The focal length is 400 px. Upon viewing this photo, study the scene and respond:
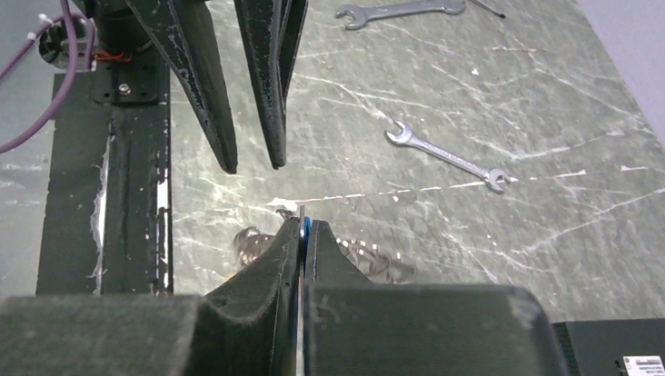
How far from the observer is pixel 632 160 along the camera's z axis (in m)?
0.58

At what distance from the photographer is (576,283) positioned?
0.48 metres

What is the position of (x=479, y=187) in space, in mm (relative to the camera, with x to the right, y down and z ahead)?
(187, -1, 507)

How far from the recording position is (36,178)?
401 millimetres

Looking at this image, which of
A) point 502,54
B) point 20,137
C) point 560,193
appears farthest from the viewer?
point 502,54

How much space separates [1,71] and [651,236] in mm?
834

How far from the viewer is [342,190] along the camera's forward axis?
46.7 cm

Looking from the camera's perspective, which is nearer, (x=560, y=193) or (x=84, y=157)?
(x=84, y=157)

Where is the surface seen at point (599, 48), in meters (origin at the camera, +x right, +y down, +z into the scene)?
(0.455, -0.238, 0.672)

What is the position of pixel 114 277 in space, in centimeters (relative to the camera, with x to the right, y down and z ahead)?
(-21.2, 8.7, 37.8)

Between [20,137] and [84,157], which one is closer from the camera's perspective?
[20,137]

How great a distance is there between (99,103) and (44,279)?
202mm

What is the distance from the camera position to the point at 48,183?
40.0 cm

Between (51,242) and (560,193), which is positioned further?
(560,193)

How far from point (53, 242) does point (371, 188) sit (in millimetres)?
339

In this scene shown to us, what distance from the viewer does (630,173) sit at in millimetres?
566

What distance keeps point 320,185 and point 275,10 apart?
346 millimetres

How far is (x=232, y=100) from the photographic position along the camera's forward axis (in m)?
0.49

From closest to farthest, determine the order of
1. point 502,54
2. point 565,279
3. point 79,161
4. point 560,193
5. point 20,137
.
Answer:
point 20,137, point 79,161, point 565,279, point 560,193, point 502,54

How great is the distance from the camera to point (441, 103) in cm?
55.2

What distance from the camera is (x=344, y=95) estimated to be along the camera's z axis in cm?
52.5

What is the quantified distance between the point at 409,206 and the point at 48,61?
1.518 feet

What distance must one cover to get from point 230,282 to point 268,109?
0.07 metres
